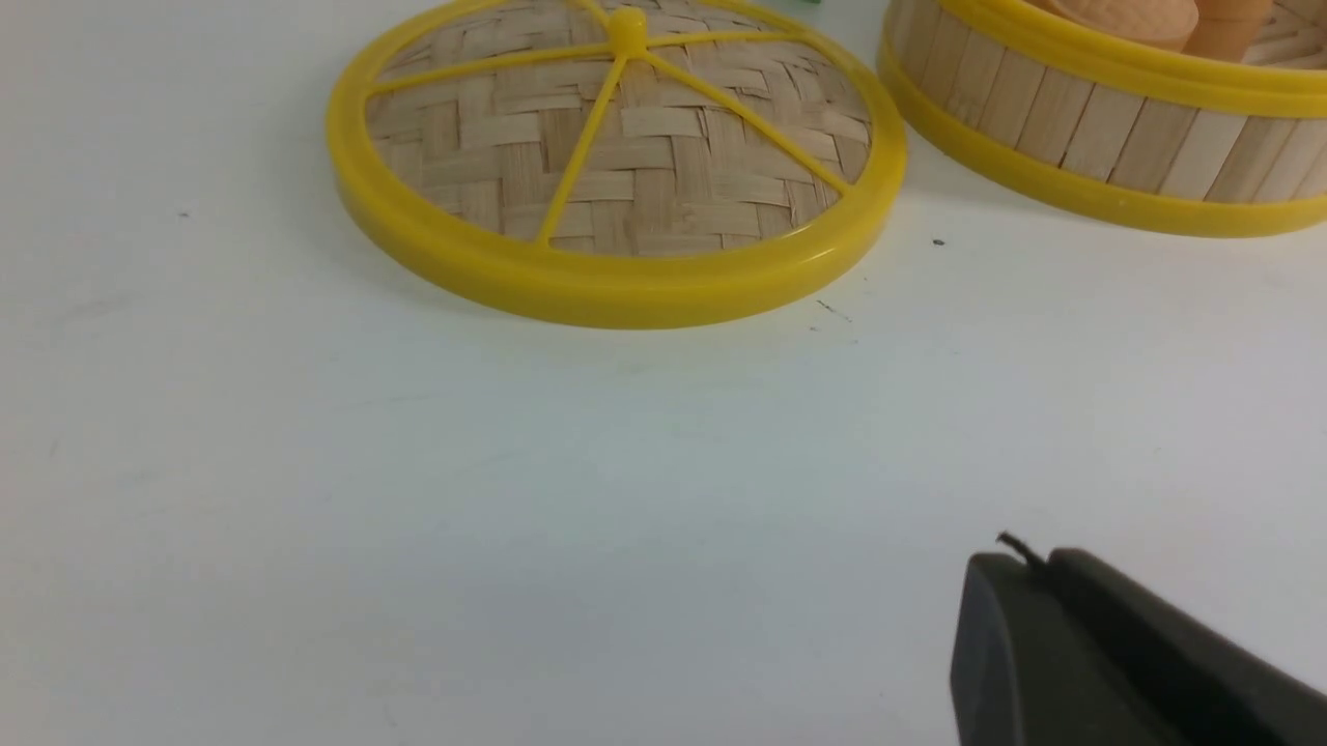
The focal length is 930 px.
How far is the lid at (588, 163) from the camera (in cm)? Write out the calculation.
Real span ≈ 20.9 cm
Edge pixels: (335, 163), (903, 163)
Apparent span = 903 - 335 = 568 px
Distance from the camera = focal length * real span / apparent span = 930 * 20.9 / 568 = 34.2 cm
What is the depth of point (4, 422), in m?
0.26
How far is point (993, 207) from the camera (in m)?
0.38
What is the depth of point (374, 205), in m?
0.31
